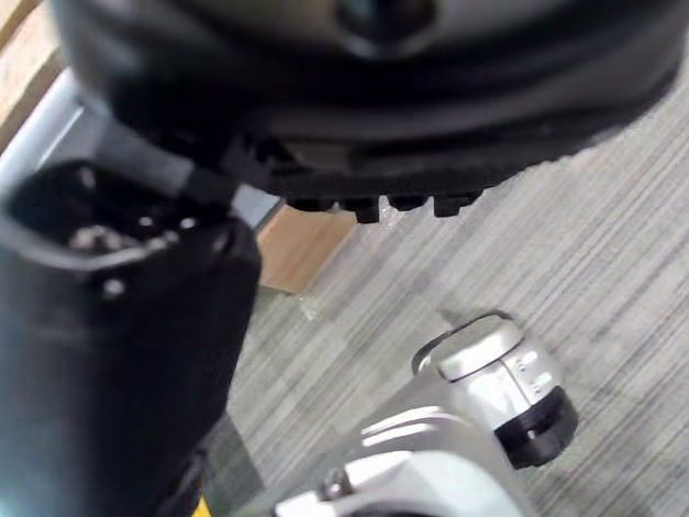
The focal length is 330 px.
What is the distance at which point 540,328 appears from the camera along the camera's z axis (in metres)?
0.567

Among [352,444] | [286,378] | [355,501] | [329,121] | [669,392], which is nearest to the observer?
[329,121]

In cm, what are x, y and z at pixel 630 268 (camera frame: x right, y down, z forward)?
(46.2, 1.7, 53.6)

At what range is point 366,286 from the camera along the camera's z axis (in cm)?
72.5

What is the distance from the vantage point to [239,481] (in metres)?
0.733

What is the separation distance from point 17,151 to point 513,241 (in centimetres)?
70.2

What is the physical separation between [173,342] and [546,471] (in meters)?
0.654

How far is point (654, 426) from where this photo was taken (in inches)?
18.57

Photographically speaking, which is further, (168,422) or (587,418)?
(587,418)

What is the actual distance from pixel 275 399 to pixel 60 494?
75.9 centimetres

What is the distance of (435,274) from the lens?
0.668 meters

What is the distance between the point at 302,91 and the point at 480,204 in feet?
2.255

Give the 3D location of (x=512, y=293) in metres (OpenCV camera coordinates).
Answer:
(0.304, 0.064, 0.601)

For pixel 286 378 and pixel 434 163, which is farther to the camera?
pixel 286 378

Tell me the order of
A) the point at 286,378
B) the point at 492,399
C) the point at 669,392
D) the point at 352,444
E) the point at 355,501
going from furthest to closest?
1. the point at 286,378
2. the point at 669,392
3. the point at 492,399
4. the point at 352,444
5. the point at 355,501

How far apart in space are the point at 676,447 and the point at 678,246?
297 mm

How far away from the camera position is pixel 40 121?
0.327 meters

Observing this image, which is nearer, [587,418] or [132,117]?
[132,117]

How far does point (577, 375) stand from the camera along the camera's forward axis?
0.528 metres

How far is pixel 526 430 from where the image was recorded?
0.874 feet

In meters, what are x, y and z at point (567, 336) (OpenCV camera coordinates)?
(0.369, 0.129, 0.548)

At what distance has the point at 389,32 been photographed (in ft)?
0.134

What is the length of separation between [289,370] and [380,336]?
0.228 metres
